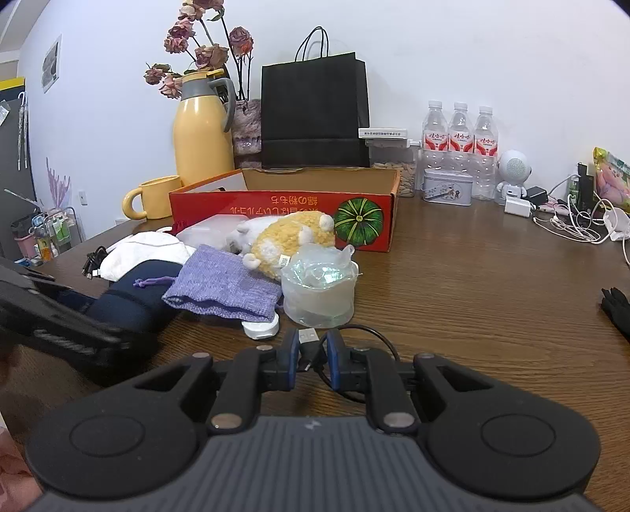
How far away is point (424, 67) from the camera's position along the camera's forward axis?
55.7 cm

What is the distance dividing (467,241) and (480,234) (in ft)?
0.159

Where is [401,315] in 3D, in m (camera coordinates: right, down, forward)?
(0.072, 0.043, 0.233)

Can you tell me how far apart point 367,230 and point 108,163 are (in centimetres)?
135.9

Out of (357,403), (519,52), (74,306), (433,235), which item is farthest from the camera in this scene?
(519,52)

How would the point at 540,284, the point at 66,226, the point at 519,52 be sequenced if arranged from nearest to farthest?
the point at 540,284
the point at 519,52
the point at 66,226

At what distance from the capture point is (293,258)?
224 mm

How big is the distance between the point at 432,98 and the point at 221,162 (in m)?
0.521

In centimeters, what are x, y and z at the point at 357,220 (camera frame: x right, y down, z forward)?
(5.0, -5.0, 33.4)

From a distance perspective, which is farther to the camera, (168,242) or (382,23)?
(382,23)

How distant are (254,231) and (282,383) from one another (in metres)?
0.241

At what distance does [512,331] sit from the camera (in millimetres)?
197

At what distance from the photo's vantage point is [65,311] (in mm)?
125

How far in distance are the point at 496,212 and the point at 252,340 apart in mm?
539

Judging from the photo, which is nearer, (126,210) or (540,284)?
(540,284)

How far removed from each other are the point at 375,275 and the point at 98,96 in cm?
152.5

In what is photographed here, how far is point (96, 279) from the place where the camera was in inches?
12.31

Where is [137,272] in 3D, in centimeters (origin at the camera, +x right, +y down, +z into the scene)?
(-16.2, 0.8, 23.5)

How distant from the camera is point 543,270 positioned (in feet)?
0.933

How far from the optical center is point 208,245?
0.310 metres

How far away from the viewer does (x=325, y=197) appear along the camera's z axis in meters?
0.333

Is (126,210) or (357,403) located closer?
(357,403)

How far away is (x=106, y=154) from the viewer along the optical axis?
1075 mm
